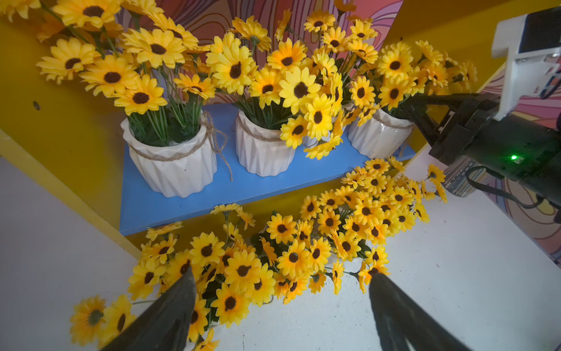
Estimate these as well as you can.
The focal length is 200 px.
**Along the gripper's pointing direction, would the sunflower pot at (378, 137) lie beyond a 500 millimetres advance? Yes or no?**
No.

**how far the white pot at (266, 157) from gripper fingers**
About 180 millimetres.

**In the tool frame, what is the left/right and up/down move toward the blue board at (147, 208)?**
Left: 161 millimetres and down: 54 millimetres.

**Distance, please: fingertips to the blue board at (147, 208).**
About 213 millimetres.

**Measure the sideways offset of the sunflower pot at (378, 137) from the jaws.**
Right: 160 millimetres.

